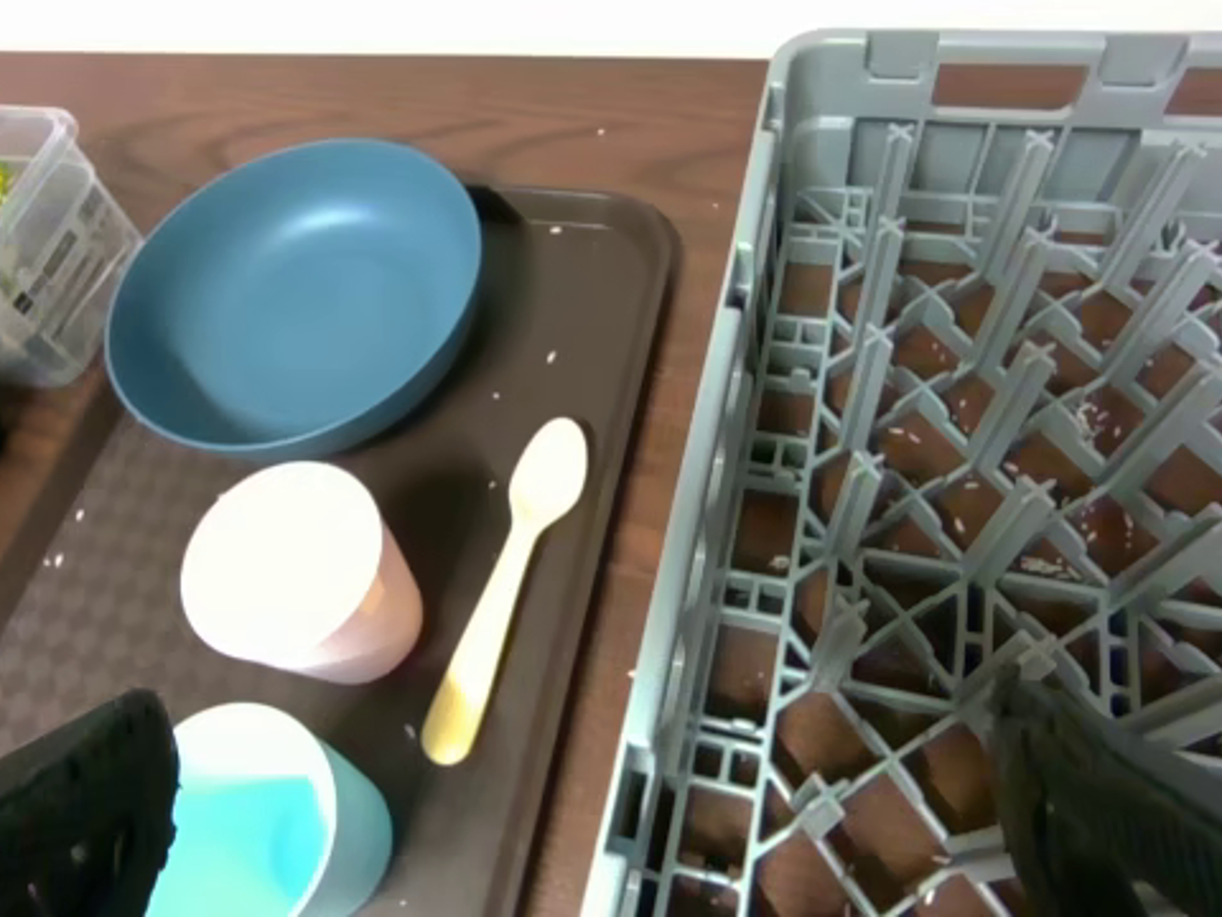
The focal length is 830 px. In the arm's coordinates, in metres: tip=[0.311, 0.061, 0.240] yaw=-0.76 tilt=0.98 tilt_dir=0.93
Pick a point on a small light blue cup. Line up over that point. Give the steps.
Small light blue cup: at (281, 849)
Going straight down, the gripper lands at: (682, 886)
Gap right in the image ≈ -0.159 m
Gap up in the image ≈ 0.013 m
Image right, in the arm's axes = (cos(yaw), sin(yaw)) = (cos(-0.76), sin(-0.76)) = (0.725, -0.689)
Image up, in the arm's axes = (-sin(yaw), cos(yaw)) = (0.689, 0.725)
Move = gap right × image right + gap up × image up = -0.159 × (0.725, -0.689) + 0.013 × (0.689, 0.725) = (-0.106, 0.119) m
Goal = tip + move = (0.311, 0.061) + (-0.106, 0.119) = (0.205, 0.180) m
Length of the move = √((-0.106)² + 0.119²) = 0.159 m
Lined up before the move (within 0.02 m)? 0.159 ≥ 0.02, so no
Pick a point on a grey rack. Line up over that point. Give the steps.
Grey rack: at (1078, 434)
Going straight down, the gripper lands at: (682, 886)
Gap right in the image ≈ 0.178 m
Gap up in the image ≈ 0.167 m
Image right, in the arm's axes = (cos(yaw), sin(yaw)) = (cos(-0.76), sin(-0.76)) = (0.725, -0.689)
Image up, in the arm's axes = (-sin(yaw), cos(yaw)) = (0.689, 0.725)
Move = gap right × image right + gap up × image up = 0.178 × (0.725, -0.689) + 0.167 × (0.689, 0.725) = (0.244, -0.002) m
Goal = tip + move = (0.311, 0.061) + (0.244, -0.002) = (0.555, 0.059) m
Length of the move = √(0.244² + (-0.002)²) = 0.244 m
Lined up before the move (within 0.02 m)? 0.244 ≥ 0.02, so no
